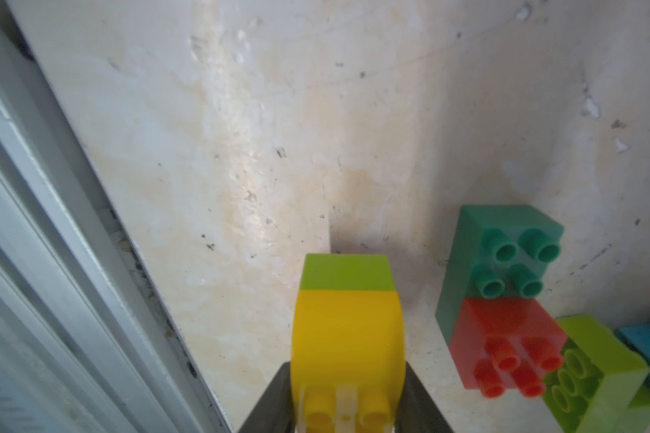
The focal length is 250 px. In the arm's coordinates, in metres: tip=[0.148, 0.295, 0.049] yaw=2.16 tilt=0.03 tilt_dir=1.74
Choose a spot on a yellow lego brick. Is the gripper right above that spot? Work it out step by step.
Yellow lego brick: pixel (348, 362)
Spot straight below the gripper: (346, 293)
Error right in the picture ≈ -0.001 m
Error up in the picture ≈ 0.024 m, ignoring height (the point only appears below the landing spot because of the viewpoint)
Picture right, in the arm's axes = (cos(yaw), sin(yaw)) = (cos(2.16), sin(2.16)) = (-0.556, 0.831)
Picture up, in the arm's axes = (-sin(yaw), cos(yaw)) = (-0.831, -0.556)
Move = error right × picture right + error up × picture up = -0.001 × (-0.556, 0.831) + 0.024 × (-0.831, -0.556) = (-0.019, -0.014) m
New position = tip + move = (0.148, 0.295) + (-0.019, -0.014) = (0.129, 0.281) m
Distance to move = √((-0.019)² + (-0.014)²) = 0.024 m
Lined up (within 0.02 m)? 0.024 ≥ 0.02, so no
